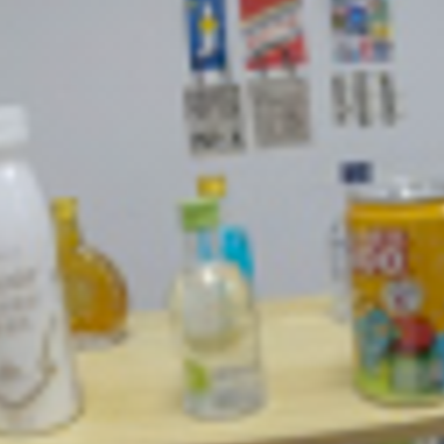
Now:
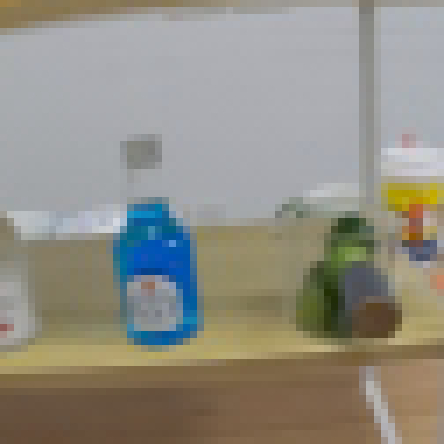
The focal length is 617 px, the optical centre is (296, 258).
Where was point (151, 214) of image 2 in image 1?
out of view
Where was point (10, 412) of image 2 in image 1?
out of view
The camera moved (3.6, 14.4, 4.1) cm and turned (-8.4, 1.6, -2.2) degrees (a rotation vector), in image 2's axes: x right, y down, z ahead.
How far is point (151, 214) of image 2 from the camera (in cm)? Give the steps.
Same point in image 1: out of view, so can't triangulate
Estimated depth ≈ 28.2 cm
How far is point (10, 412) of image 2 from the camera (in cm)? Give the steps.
Same point in image 1: out of view, so can't triangulate
Estimated depth ≈ 50.1 cm
